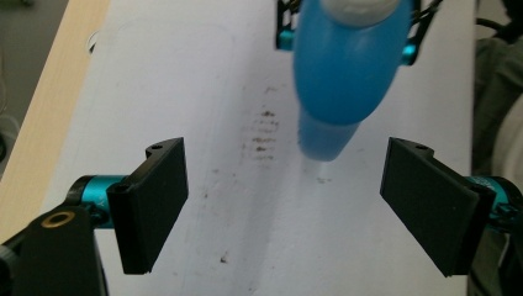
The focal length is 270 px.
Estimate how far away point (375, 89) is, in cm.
12.7
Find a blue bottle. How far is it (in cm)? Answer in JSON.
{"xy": [347, 57], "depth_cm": 11.8}
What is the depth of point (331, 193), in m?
0.31
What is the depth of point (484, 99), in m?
0.36
